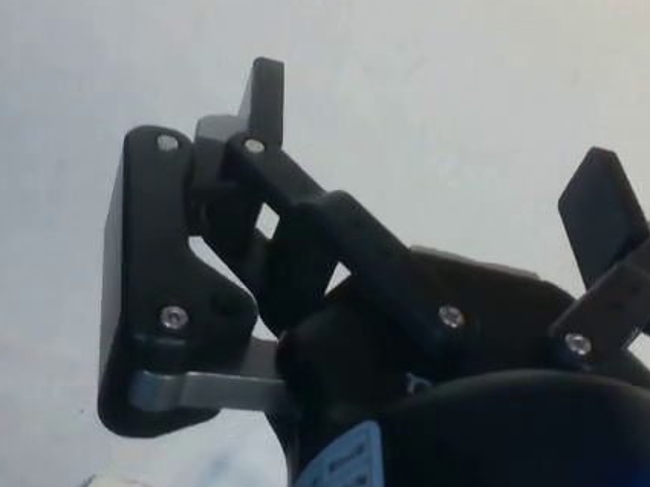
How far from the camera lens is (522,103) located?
57.6 centimetres

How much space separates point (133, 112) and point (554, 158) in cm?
26.9

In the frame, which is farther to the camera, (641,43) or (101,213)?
(101,213)

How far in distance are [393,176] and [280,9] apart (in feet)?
0.46

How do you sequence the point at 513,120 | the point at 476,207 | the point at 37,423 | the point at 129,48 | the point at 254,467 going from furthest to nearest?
the point at 254,467 > the point at 37,423 > the point at 476,207 > the point at 513,120 > the point at 129,48

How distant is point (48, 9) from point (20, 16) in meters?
0.02

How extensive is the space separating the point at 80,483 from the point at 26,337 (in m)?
0.18

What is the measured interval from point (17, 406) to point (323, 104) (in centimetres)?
35.7

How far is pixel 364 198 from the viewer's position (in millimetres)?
616

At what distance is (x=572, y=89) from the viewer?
57.4 centimetres

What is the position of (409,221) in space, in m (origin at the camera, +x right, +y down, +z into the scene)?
(0.057, -0.015, 0.632)

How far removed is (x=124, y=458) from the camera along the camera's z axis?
779mm

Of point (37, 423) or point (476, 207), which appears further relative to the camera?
point (37, 423)

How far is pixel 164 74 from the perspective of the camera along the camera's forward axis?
21.36 inches

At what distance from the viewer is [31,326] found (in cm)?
66.8

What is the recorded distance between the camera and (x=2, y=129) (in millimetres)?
557

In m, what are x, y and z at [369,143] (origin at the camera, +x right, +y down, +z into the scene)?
(0.028, -0.063, 0.587)

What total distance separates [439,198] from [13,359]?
336 millimetres

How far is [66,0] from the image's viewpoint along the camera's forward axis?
507mm

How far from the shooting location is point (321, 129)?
577mm

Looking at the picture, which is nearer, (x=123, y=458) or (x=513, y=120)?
(x=513, y=120)

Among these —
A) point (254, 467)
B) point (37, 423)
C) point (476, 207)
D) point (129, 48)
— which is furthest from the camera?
point (254, 467)

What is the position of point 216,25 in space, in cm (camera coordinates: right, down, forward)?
(-6.1, -12.2, 52.4)
